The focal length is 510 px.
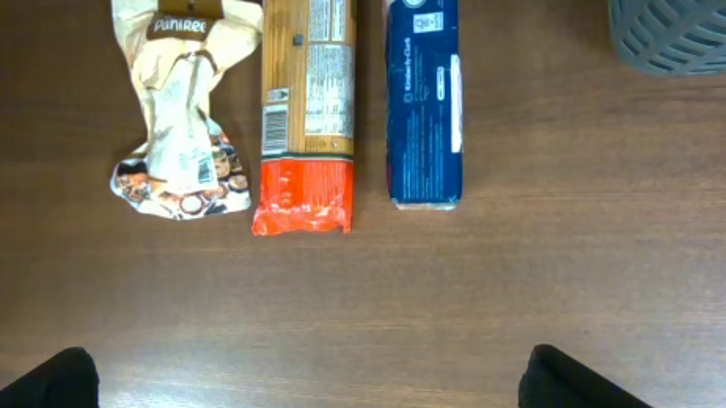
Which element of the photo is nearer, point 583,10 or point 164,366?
point 583,10

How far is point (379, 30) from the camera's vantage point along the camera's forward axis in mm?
466

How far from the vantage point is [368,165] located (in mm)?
460

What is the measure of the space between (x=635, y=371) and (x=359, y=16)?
38.0 cm

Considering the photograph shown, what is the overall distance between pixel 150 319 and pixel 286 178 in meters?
0.201

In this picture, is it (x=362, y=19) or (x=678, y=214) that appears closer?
(x=678, y=214)

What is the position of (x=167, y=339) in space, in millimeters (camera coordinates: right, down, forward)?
(-189, 131, 481)

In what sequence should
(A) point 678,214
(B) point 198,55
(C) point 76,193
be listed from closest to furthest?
(A) point 678,214 < (B) point 198,55 < (C) point 76,193

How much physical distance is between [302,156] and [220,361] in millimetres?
208

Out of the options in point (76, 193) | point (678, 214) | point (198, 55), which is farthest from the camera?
point (76, 193)

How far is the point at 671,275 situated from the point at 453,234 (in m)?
0.171

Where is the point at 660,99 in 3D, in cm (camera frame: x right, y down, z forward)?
(24.0, -8.5, 42.5)

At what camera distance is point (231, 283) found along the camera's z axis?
0.474 meters

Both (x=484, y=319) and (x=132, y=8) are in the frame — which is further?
(x=132, y=8)

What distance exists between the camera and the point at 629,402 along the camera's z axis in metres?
0.078

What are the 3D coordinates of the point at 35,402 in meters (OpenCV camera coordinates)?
(-0.048, 0.029, 0.071)

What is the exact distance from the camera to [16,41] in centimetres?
53.1

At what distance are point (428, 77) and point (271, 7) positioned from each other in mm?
175

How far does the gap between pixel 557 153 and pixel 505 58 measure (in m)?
0.092

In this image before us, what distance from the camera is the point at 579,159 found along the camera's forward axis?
0.432m

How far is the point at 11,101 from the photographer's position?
20.76 inches

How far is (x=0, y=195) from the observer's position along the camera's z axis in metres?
0.522

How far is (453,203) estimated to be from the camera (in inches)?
14.87
